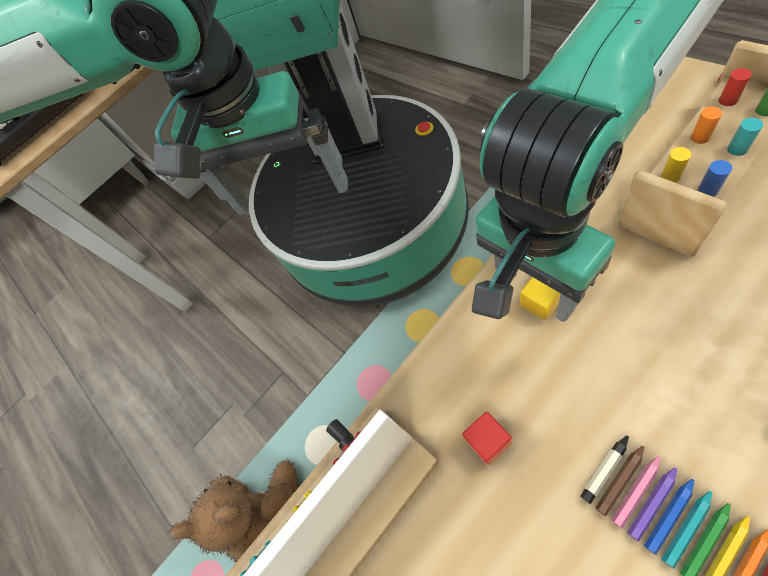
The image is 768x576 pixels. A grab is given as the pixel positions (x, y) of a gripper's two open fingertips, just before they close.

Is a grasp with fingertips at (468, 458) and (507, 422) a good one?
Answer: Yes

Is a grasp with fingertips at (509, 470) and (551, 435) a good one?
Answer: No

